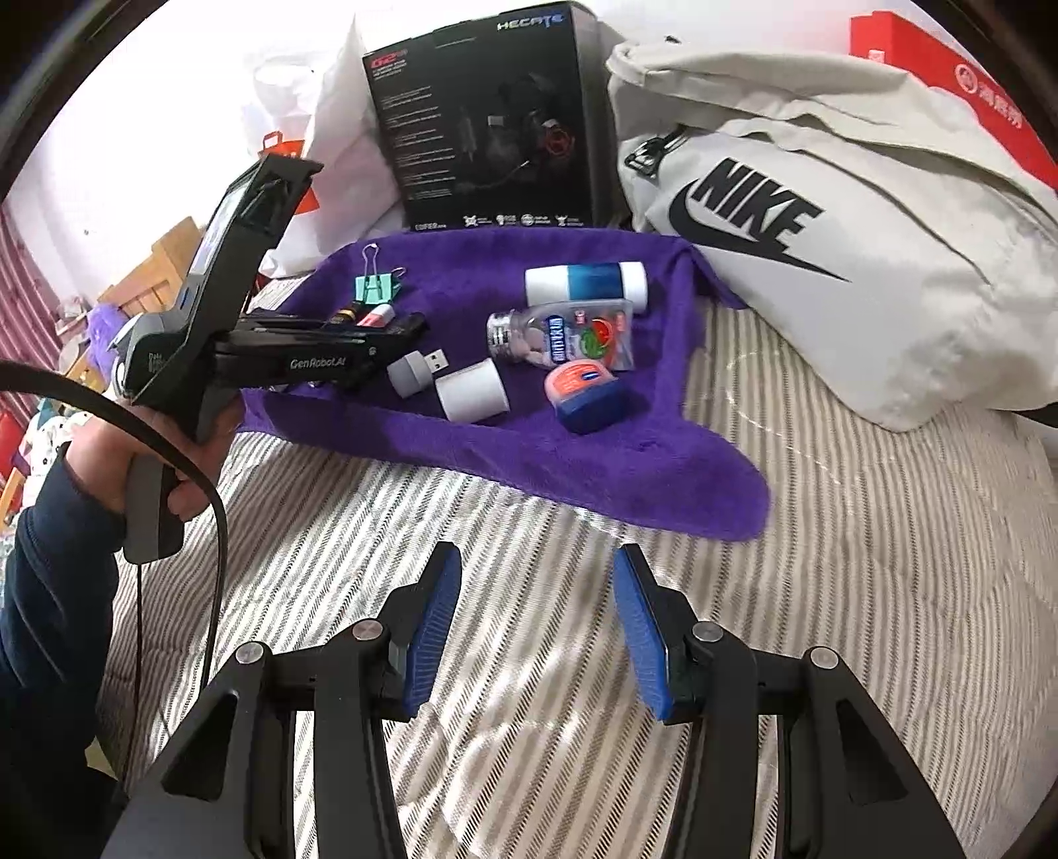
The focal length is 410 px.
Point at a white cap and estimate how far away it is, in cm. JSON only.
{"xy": [471, 395], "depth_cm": 19.9}
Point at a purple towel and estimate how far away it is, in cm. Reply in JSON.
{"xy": [655, 469], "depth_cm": 14.9}
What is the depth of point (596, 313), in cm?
20.7
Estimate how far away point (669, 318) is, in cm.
21.1
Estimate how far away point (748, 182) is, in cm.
18.2
